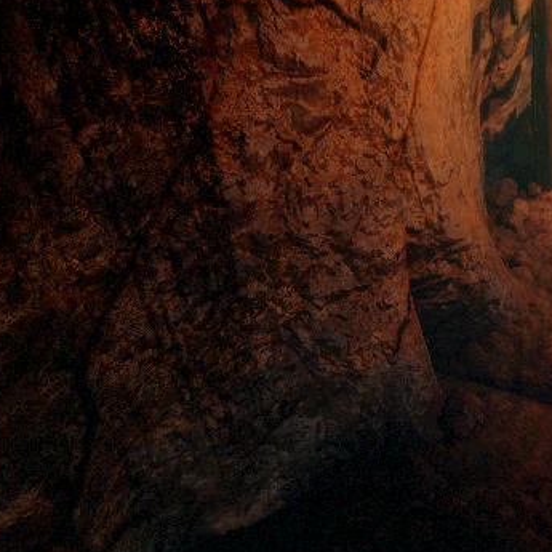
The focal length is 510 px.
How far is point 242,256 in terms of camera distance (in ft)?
10.3

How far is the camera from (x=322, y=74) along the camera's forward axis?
127 inches

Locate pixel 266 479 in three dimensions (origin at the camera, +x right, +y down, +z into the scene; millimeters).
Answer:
(-76, 1562, 3756)

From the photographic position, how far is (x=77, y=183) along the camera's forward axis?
2.24 m

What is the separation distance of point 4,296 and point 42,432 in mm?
651

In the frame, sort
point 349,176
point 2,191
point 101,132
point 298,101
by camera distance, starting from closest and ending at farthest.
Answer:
point 2,191 → point 101,132 → point 298,101 → point 349,176

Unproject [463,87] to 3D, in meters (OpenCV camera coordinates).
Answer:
(1.79, -1.77, 5.13)

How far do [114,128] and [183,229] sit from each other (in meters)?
0.63

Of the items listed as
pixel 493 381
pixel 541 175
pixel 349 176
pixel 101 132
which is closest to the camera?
pixel 101 132

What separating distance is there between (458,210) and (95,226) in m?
3.48

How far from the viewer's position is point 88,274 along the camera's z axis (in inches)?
92.4

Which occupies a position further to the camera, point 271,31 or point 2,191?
point 271,31

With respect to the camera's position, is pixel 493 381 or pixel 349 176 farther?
pixel 493 381

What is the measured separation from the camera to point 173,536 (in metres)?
3.50

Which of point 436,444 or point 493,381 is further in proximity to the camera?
point 493,381

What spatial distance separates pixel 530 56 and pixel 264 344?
245 inches

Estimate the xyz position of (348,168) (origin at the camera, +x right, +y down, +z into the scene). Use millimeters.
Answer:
(497, -718, 3645)

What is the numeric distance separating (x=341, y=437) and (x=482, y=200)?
354cm

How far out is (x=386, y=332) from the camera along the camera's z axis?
4.08 meters

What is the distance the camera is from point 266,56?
2904 millimetres

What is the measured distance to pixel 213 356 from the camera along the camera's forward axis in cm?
323

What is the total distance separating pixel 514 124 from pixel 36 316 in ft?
22.3

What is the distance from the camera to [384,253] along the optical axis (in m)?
4.00
